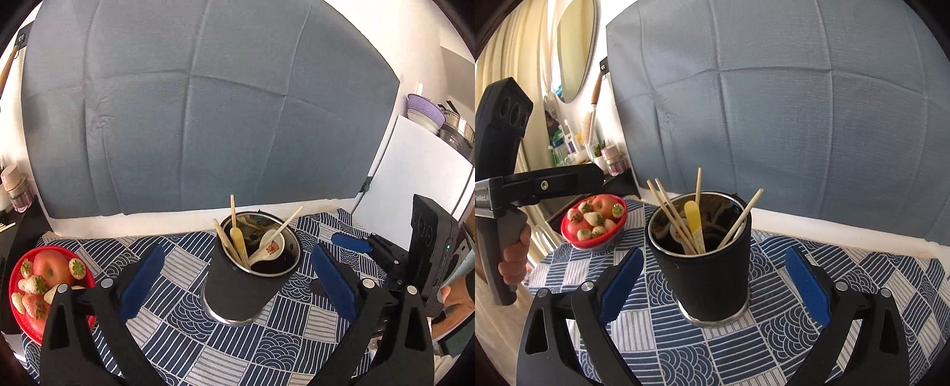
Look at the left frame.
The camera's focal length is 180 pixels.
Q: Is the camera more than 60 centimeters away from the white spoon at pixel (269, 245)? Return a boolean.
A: False
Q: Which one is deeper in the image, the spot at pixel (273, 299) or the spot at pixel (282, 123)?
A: spot at pixel (282, 123)
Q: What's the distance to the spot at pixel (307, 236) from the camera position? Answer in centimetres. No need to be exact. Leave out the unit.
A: 46
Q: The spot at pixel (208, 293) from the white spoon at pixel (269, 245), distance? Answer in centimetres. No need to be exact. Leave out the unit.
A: 12
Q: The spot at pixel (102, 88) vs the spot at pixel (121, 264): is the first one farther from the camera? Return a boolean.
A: False
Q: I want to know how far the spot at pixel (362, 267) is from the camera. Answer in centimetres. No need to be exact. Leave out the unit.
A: 40
